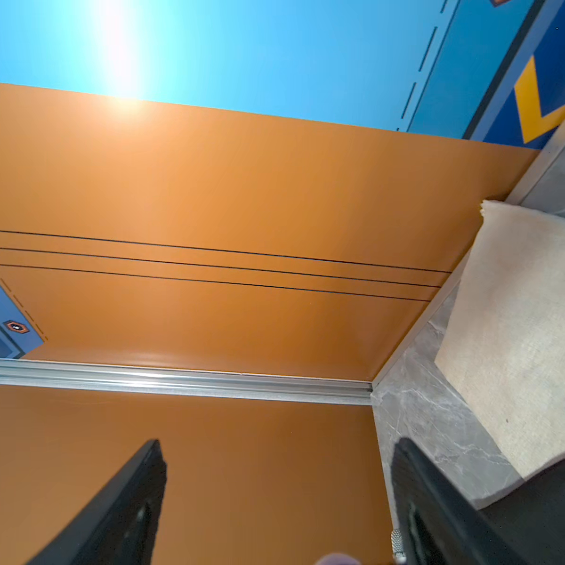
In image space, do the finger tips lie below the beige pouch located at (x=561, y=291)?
yes

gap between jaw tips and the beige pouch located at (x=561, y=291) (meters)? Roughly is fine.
0.35 meters

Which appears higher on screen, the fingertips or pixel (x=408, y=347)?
pixel (x=408, y=347)

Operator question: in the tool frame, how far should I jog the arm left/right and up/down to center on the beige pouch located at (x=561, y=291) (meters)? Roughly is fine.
0.27 meters to the right, 0.06 meters down

